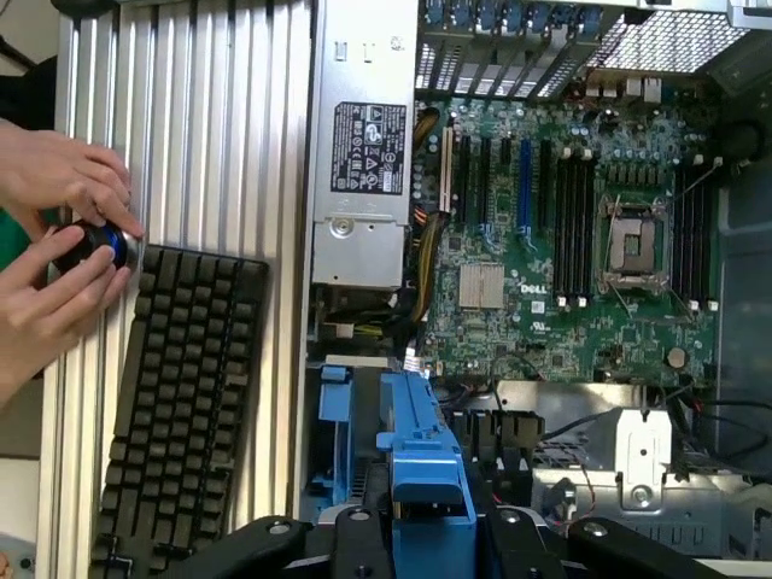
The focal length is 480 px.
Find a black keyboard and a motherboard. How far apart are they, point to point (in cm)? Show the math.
Black keyboard: pixel (188, 370), depth ≈ 46.0 cm
Motherboard: pixel (577, 265), depth ≈ 48.4 cm
Gap across the image ≈ 40.1 cm
Depth gap = 48.4 − 46.0 = 2.4 cm
Straight-line distance = √(gap across the image² + depth gap²) = √(40.1² + 2.4²) = 40.2 cm
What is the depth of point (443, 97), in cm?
48.5
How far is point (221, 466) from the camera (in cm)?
46.9
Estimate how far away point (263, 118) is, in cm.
49.9
